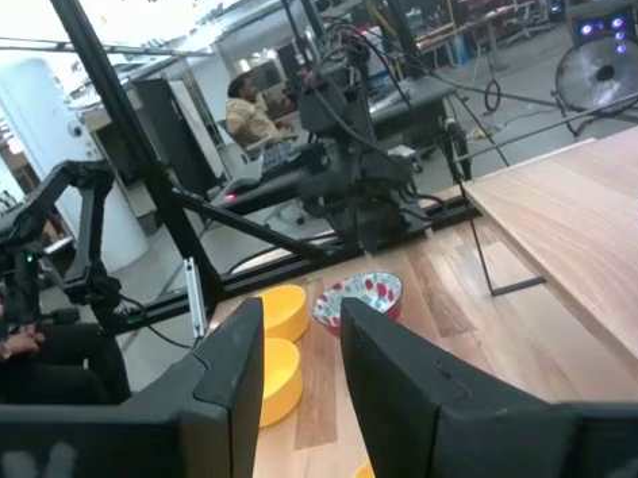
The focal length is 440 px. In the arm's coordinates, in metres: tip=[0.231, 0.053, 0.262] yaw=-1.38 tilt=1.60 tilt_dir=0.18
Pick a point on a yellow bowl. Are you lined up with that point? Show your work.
Yellow bowl: at (283, 378)
Where the gripper would land if lowered straight down: below the image
Offset right in the image ≈ -0.075 m
Offset up in the image ≈ 0.321 m
Image right, in the arm's axes = (cos(yaw), sin(yaw)) = (cos(-1.38), sin(-1.38)) = (0.190, -0.982)
Image up, in the arm's axes = (-sin(yaw), cos(yaw)) = (0.982, 0.190)
Move = offset right × image right + offset up × image up = -0.075 × (0.190, -0.982) + 0.321 × (0.982, 0.190) = (0.301, 0.135) m
Goal = tip + move = (0.231, 0.053) + (0.301, 0.135) = (0.532, 0.188) m
Distance to move = √(0.301² + 0.135²) = 0.330 m
Lined up (within 0.02 m)? 0.330 ≥ 0.02, so no
